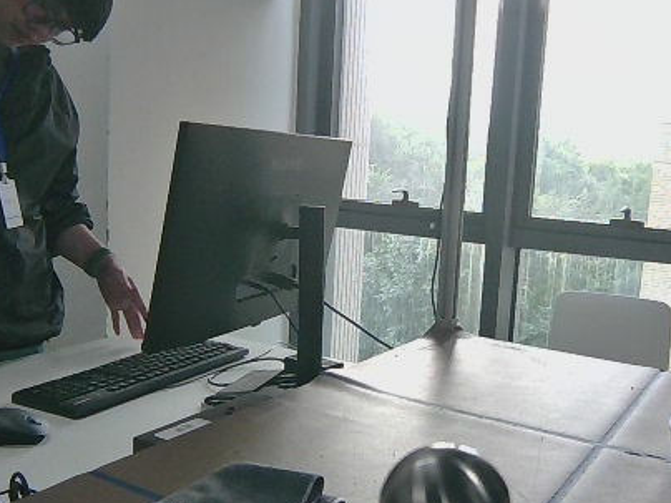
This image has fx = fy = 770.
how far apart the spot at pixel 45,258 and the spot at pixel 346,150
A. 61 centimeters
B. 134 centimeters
A
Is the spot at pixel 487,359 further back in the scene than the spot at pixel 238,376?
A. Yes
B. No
B
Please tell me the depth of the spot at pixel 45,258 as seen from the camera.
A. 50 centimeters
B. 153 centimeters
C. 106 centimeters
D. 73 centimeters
B
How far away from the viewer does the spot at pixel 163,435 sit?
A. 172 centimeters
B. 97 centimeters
B
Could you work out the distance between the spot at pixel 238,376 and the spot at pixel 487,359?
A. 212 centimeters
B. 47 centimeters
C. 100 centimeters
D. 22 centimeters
B
